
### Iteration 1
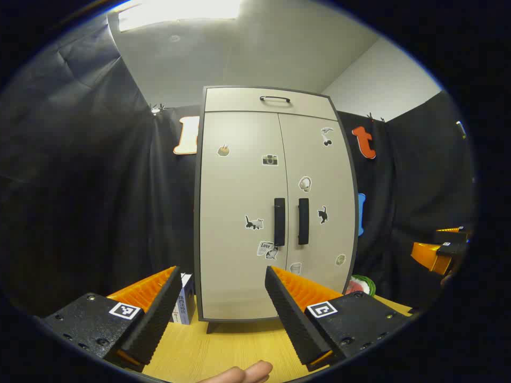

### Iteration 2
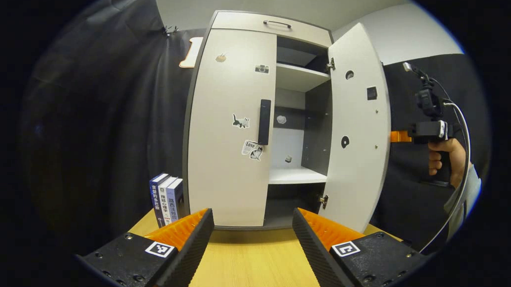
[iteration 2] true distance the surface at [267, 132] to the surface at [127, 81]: 0.699 meters.
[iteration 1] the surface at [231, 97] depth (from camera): 0.509 meters.
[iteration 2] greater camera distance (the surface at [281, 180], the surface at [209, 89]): The surface at [281, 180].
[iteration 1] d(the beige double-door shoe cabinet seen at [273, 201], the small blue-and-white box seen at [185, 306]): 0.527 meters.
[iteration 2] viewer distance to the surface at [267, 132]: 0.433 meters.
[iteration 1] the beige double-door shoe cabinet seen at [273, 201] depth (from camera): 0.463 meters.
